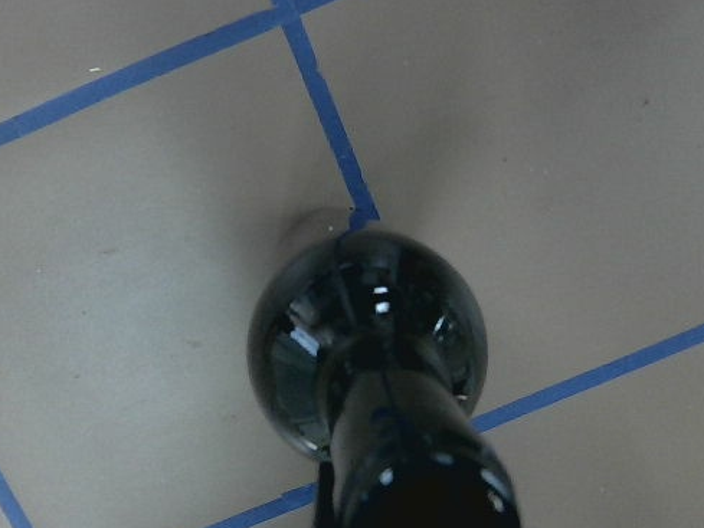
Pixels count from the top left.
the surface at <352, 501> depth value: 12.3 cm
viewer distance to the surface at <593, 289>: 35.8 cm
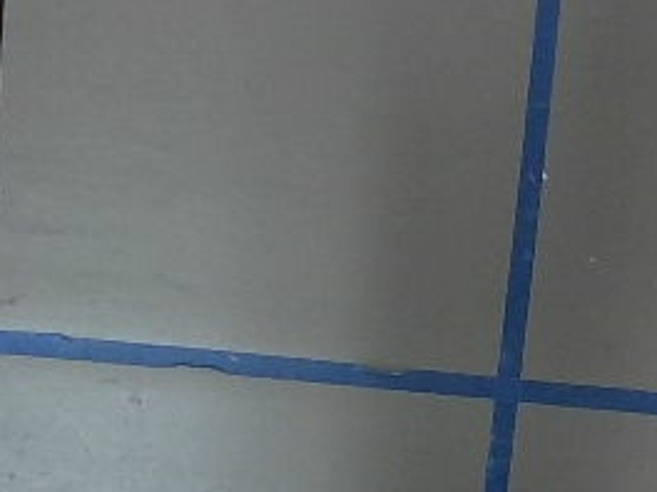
the surface at <618, 65> depth value: 50.3 cm
viewer distance to the surface at <158, 105>: 49.2 cm
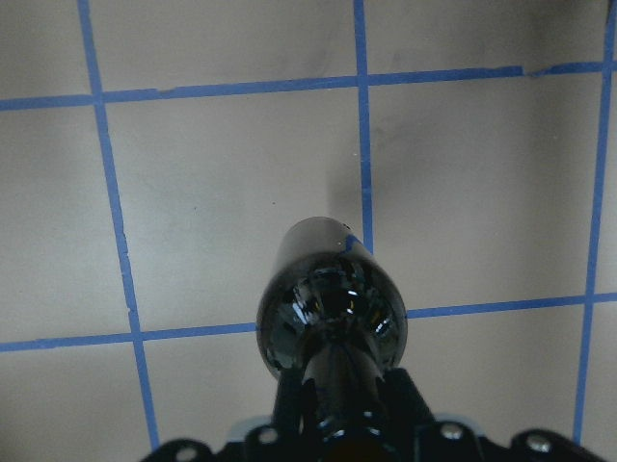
the surface at <482, 31> depth value: 41.2 cm
viewer distance to the surface at <470, 205>: 45.0 cm
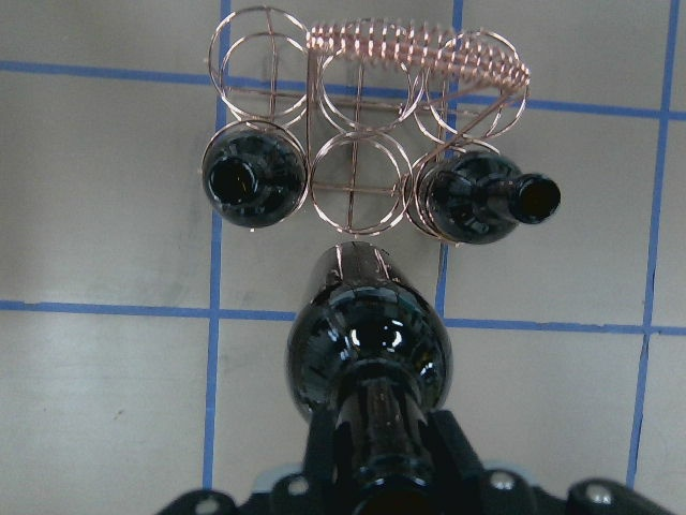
the surface at <214, 40> depth value: 49.1 cm
viewer distance to the surface at <215, 474>: 52.9 cm
